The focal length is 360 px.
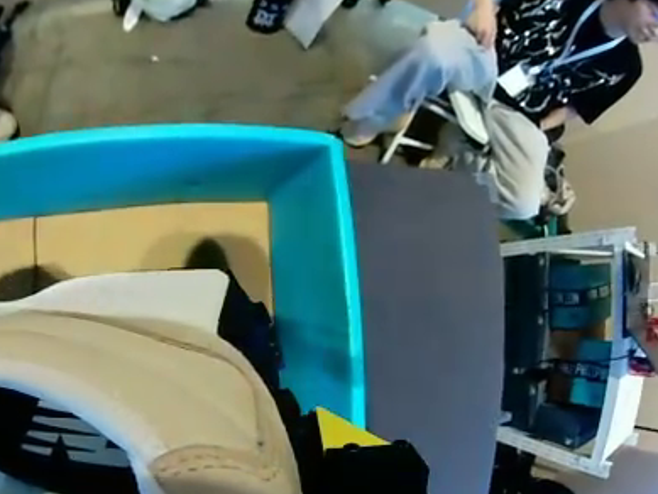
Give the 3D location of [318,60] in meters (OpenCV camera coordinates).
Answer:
(-0.022, -0.756, 1.300)

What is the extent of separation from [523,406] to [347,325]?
4.451 ft

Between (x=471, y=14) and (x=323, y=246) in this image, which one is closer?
(x=323, y=246)

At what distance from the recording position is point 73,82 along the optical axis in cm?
89.9

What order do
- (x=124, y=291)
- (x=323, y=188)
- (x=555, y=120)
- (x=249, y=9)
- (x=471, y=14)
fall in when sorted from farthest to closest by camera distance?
(x=249, y=9)
(x=555, y=120)
(x=471, y=14)
(x=323, y=188)
(x=124, y=291)

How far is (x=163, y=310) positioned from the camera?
0.338ft

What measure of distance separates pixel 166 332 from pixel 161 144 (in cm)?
11.4

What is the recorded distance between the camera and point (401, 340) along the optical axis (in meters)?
0.37

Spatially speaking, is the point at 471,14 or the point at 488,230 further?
the point at 471,14

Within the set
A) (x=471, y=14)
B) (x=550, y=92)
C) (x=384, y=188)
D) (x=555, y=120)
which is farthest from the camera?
(x=555, y=120)

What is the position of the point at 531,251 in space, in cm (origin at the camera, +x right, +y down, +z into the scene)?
(79.7, 0.0, 123.4)

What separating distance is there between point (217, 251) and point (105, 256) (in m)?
0.10

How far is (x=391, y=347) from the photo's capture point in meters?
0.37

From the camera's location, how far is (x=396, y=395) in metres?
0.36

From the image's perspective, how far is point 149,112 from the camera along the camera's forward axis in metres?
1.00

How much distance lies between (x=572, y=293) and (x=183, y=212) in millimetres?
1295

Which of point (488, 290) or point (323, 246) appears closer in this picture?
point (323, 246)

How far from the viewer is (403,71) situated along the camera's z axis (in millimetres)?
817

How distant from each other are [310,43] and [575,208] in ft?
5.58

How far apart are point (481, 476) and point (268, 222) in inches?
18.22

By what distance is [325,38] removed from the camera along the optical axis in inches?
52.71

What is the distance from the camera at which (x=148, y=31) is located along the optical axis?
102.9 centimetres

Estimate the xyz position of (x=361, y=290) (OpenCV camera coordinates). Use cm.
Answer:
(3.3, 4.3, 36.0)
